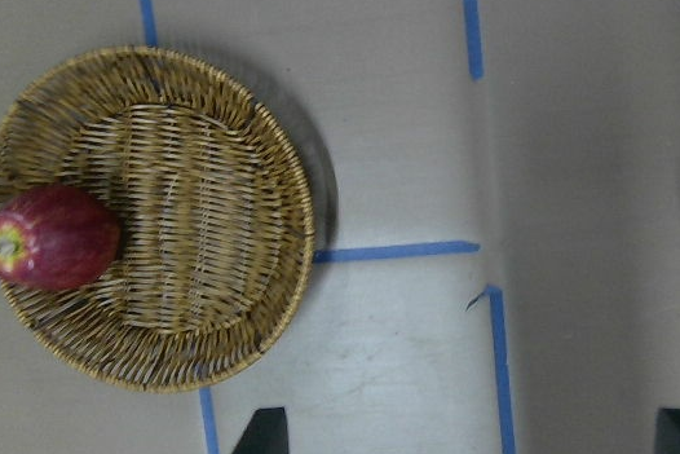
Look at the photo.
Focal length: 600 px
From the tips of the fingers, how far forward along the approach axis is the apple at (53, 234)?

0.231 m

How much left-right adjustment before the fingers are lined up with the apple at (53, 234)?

left: 0.254 m

